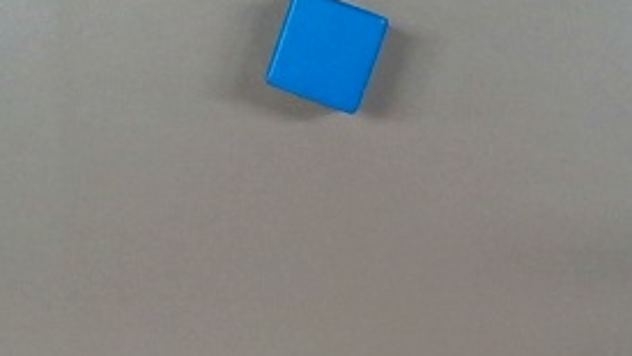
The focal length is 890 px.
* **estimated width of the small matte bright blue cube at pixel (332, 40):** 0.05 metres
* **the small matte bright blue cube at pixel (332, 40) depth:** 0.44 metres
